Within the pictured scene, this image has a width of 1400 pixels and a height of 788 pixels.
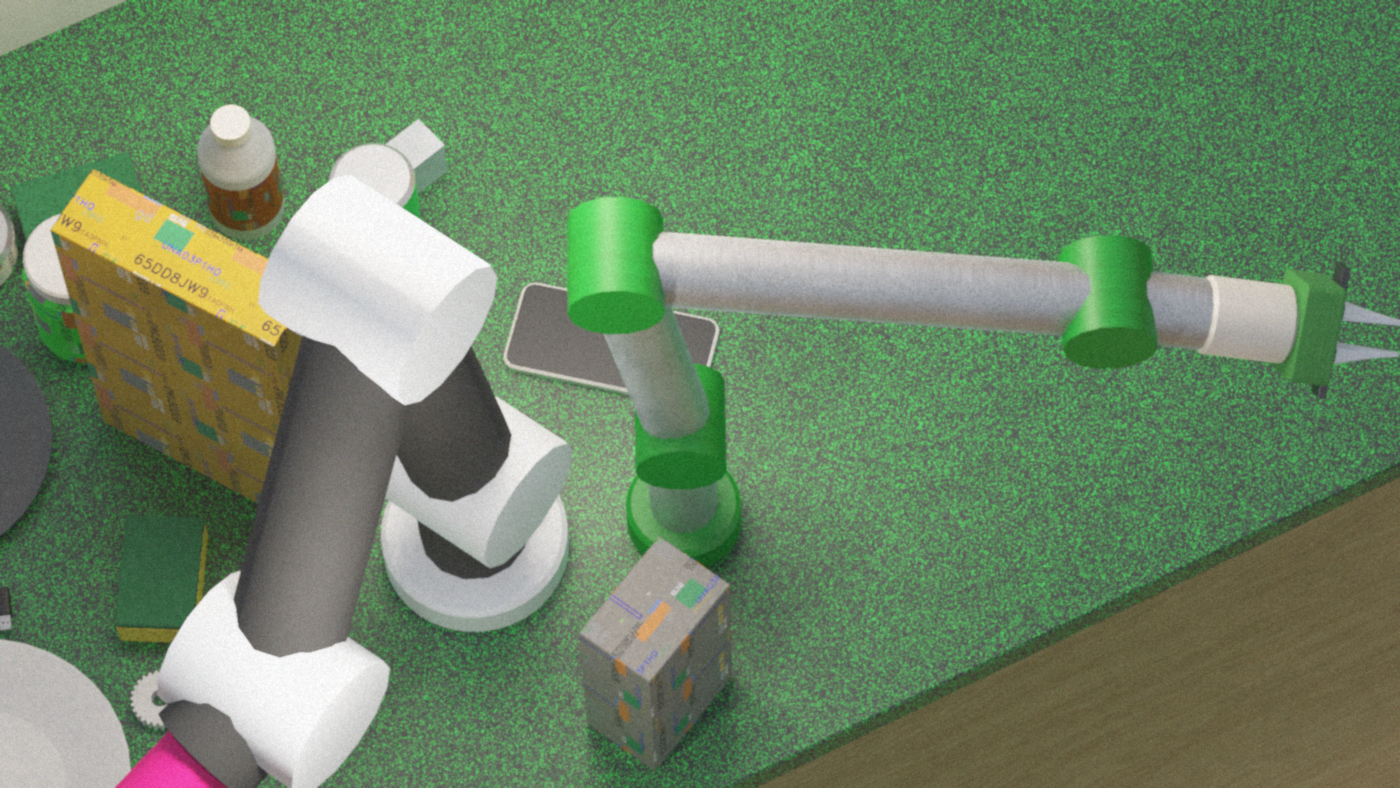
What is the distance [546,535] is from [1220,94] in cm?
66.6

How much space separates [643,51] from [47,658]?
69.9 centimetres

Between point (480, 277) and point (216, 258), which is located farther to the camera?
point (216, 258)

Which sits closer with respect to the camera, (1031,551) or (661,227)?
(661,227)

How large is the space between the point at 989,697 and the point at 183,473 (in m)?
0.97

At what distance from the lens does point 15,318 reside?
3.93 meters

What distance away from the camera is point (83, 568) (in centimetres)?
383.6

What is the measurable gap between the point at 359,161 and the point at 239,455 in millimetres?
249

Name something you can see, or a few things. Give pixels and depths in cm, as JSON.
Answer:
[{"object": "bottle", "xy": [240, 174], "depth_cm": 386.9}]

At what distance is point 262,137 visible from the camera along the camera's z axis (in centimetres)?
387.5

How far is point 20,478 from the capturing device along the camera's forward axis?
12.654ft

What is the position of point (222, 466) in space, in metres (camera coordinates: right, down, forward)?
(-0.365, 0.055, 3.830)

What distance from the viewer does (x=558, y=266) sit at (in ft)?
12.94

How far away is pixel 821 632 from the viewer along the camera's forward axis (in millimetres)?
3804

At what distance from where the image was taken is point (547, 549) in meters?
3.80

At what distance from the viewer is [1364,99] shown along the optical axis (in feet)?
13.12

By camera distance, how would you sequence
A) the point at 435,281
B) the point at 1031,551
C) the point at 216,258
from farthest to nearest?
the point at 1031,551 > the point at 216,258 > the point at 435,281

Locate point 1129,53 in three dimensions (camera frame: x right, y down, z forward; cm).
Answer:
(34.5, -27.3, 402.1)
